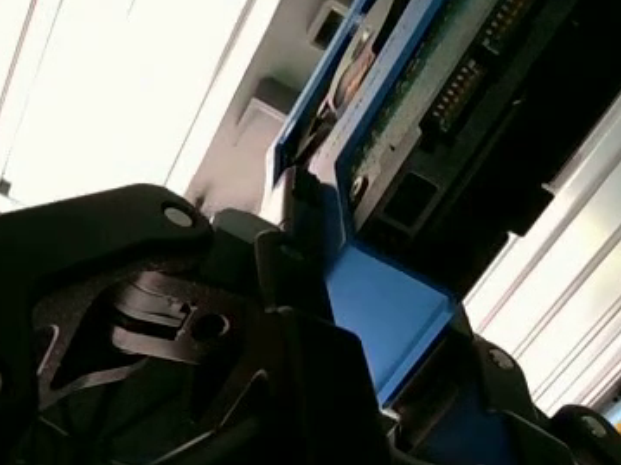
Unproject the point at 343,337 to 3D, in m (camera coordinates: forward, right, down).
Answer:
(0.096, 0.005, 0.015)

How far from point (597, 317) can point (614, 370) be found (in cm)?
5.5

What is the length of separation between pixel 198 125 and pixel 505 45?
0.357 metres

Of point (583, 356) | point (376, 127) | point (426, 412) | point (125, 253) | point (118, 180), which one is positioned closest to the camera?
point (125, 253)

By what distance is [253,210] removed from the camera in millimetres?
475

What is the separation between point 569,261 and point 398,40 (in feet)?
1.255

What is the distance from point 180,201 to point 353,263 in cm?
3.3

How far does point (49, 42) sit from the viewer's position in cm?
43.8

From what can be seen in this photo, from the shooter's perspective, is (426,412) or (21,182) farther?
(21,182)

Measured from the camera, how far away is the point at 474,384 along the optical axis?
0.116 metres

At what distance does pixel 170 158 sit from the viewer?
46.9 cm

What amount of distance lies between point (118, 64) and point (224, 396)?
38.4 cm

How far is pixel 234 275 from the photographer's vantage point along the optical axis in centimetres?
11.4

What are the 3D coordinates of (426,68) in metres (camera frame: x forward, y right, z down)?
(0.141, 0.023, -0.033)

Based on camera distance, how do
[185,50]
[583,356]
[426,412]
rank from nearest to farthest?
[426,412] → [185,50] → [583,356]

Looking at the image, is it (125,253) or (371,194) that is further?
(371,194)

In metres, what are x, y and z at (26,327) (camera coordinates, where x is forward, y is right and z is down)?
(0.076, -0.032, 0.011)

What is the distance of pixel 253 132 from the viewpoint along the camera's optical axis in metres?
0.452

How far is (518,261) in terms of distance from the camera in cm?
49.8

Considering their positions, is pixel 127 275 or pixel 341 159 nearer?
pixel 127 275

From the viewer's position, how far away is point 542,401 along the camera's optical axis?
550 millimetres

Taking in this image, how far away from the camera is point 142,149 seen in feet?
1.532

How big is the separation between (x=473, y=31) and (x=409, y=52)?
2.7 centimetres
